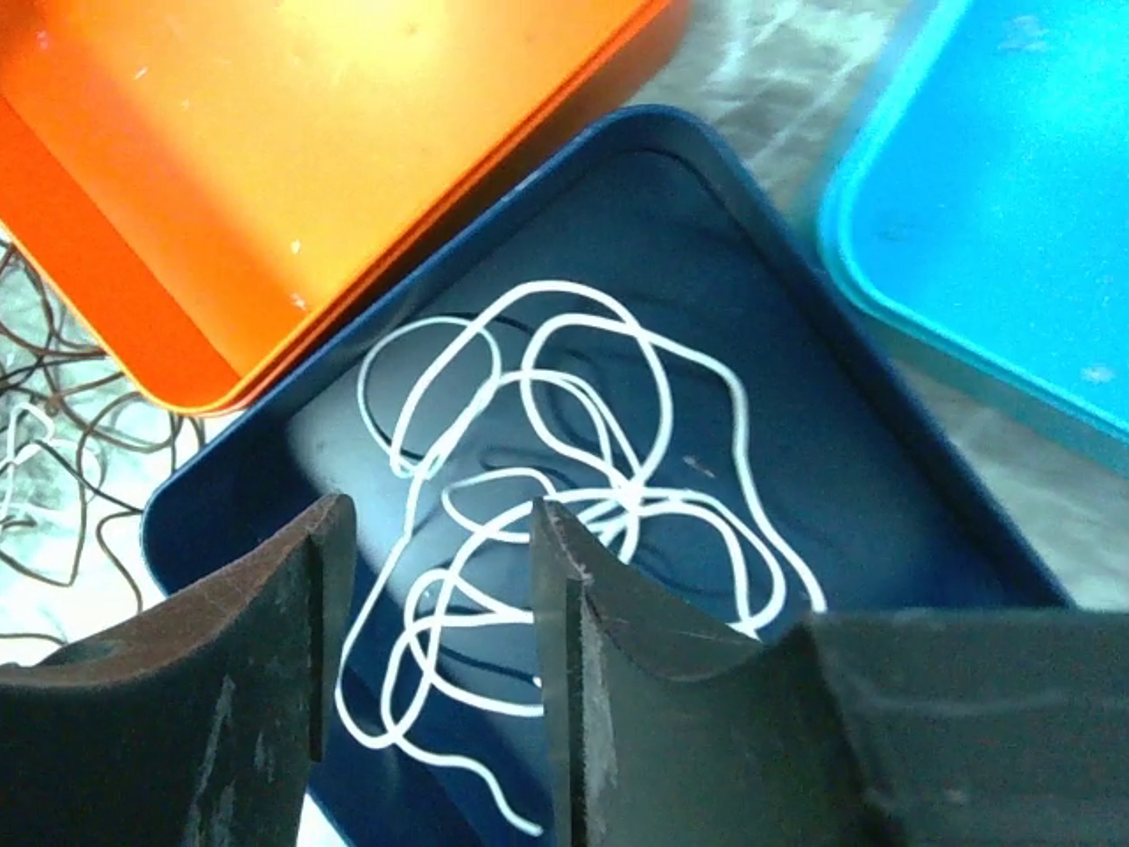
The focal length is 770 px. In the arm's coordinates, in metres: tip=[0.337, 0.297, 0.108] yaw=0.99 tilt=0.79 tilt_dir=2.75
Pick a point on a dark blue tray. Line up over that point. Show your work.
Dark blue tray: at (641, 219)
Spot straight below the gripper: (512, 450)
Offset right in the image ≈ 0.039 m
Offset up in the image ≈ 0.070 m
Image right, in the arm's axes = (cos(yaw), sin(yaw)) = (cos(0.99), sin(0.99)) = (0.549, 0.836)
Image up, in the arm's axes = (-sin(yaw), cos(yaw)) = (-0.836, 0.549)
Move = offset right × image right + offset up × image up = 0.039 × (0.549, 0.836) + 0.070 × (-0.836, 0.549) = (-0.037, 0.071) m
Goal = tip + move = (0.337, 0.297) + (-0.037, 0.071) = (0.300, 0.368) m
Distance to move = √((-0.037)² + 0.071²) = 0.080 m
Lined up before moving (within 0.02 m)? 0.080 ≥ 0.02, so no
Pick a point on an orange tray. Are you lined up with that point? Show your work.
Orange tray: at (221, 150)
Spot straight below the gripper: (512, 450)
Offset right in the image ≈ -0.095 m
Offset up in the image ≈ 0.097 m
Image right, in the arm's axes = (cos(yaw), sin(yaw)) = (cos(0.99), sin(0.99)) = (0.549, 0.836)
Image up, in the arm's axes = (-sin(yaw), cos(yaw)) = (-0.836, 0.549)
Move = offset right × image right + offset up × image up = -0.095 × (0.549, 0.836) + 0.097 × (-0.836, 0.549) = (-0.133, -0.026) m
Goal = tip + move = (0.337, 0.297) + (-0.133, -0.026) = (0.204, 0.271) m
Distance to move = √((-0.133)² + (-0.026)²) = 0.136 m
Lined up (within 0.02 m)? 0.136 ≥ 0.02, so no
